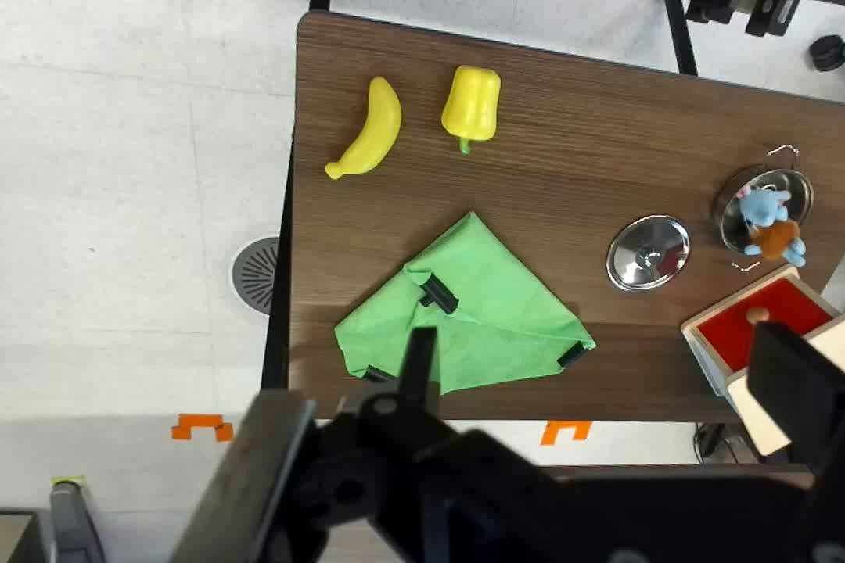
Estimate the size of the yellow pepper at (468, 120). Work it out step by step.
Actual size ~ 7.7 cm
Opposite edges: (465, 152), (475, 66)
Size in pixels = sqrt((475 - 465)**2 + (152 - 66)**2) = 87 px
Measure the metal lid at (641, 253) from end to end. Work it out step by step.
Actual size ~ 9.5 cm
Opposite edges: (605, 266), (689, 238)
Size in pixels = sqrt((689 - 605)**2 + (266 - 238)**2) = 89 px
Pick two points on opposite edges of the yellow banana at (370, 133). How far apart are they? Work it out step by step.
Actual size ~ 8.4 cm
Opposite edges: (349, 174), (394, 90)
Size in pixels = sqrt((394 - 349)**2 + (174 - 90)**2) = 95 px
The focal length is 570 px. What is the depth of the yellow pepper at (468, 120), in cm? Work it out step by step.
Distance from the camera = focal length * actual size / size in pixels = 570 * 7.7 / 87 = 50.4 cm
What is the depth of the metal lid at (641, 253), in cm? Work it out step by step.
Distance from the camera = focal length * actual size / size in pixels = 570 * 9.5 / 89 = 60.8 cm
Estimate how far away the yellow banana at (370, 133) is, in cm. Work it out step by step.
Distance from the camera = focal length * actual size / size in pixels = 570 * 8.4 / 95 = 50.4 cm
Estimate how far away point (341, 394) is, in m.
0.666
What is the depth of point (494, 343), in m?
0.658
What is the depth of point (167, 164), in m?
1.172
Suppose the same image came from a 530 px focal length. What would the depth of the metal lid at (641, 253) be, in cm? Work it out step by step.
Distance from the camera = focal length * actual size / size in pixels = 530 * 9.5 / 89 = 56.6 cm
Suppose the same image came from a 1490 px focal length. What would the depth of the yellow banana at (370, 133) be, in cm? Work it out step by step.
Distance from the camera = focal length * actual size / size in pixels = 1490 * 8.4 / 95 = 131.7 cm
